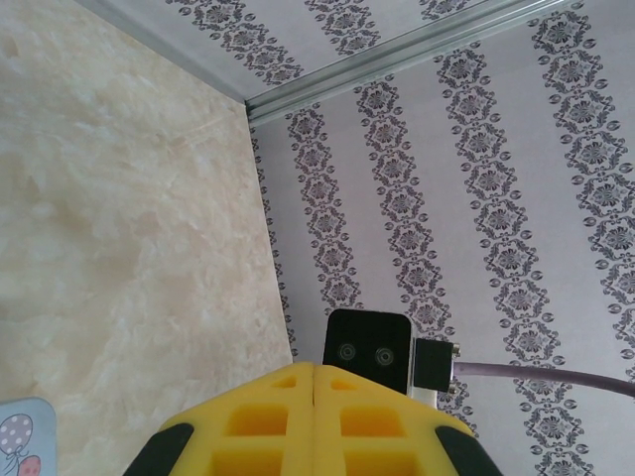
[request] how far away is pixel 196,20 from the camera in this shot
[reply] 49.0 cm.
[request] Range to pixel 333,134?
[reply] 67.7 cm or so.
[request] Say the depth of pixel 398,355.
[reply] About 18.0 cm from the camera.
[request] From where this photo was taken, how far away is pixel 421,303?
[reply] 61.0 cm or so.
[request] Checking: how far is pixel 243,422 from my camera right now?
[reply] It's 7.3 cm away.
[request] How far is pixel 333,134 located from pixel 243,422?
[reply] The distance is about 64.6 cm.
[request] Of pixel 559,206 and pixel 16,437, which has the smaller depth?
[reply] Looks like pixel 16,437.
